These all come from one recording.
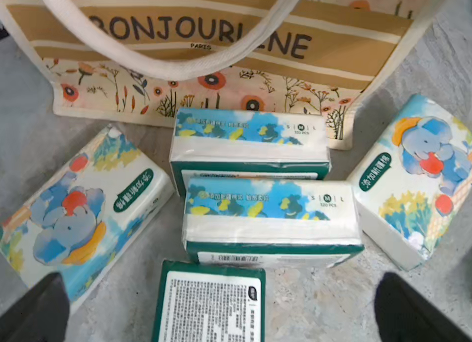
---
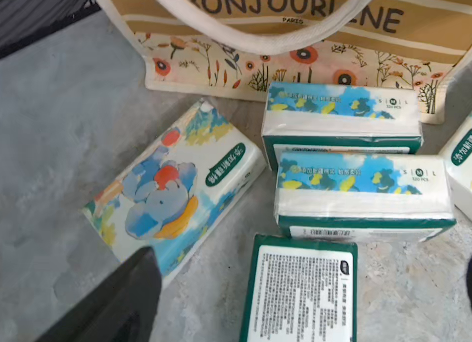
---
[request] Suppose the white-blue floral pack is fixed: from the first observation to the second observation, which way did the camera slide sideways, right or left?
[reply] left
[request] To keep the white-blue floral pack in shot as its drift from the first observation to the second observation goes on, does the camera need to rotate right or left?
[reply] right
